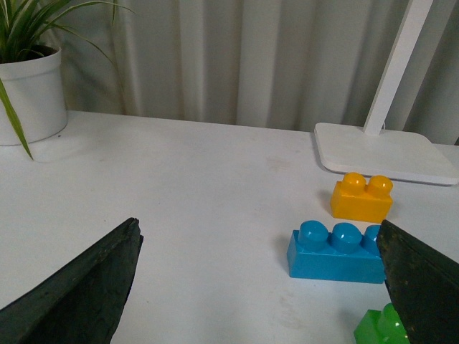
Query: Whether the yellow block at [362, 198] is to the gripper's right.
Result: Yes
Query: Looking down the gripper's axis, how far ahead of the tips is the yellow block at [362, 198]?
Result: Around 212 mm forward.
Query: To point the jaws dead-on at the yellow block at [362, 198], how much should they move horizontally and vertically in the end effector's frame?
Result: Shift 155 mm right and 134 mm down.
